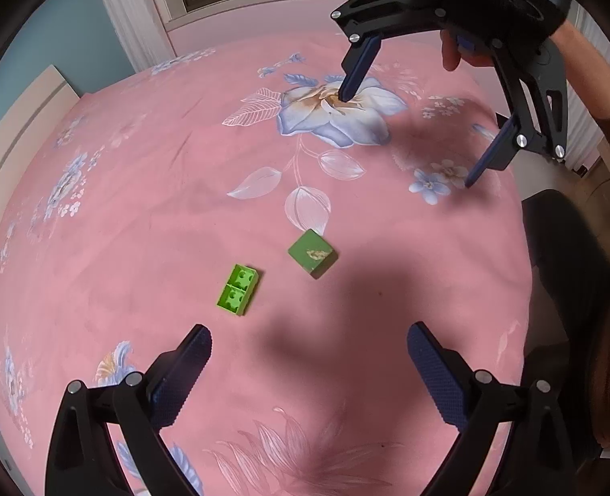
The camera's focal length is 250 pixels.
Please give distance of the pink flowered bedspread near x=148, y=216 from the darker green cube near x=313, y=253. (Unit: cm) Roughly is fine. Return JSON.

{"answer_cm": 23}

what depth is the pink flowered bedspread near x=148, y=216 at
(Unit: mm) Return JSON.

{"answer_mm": 277}

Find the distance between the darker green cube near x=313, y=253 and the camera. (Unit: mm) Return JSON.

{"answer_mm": 204}

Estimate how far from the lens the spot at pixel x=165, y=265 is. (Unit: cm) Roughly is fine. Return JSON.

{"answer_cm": 24}

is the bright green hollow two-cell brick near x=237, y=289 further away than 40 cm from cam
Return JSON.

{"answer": false}

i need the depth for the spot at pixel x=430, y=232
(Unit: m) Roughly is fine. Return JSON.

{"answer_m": 0.20}

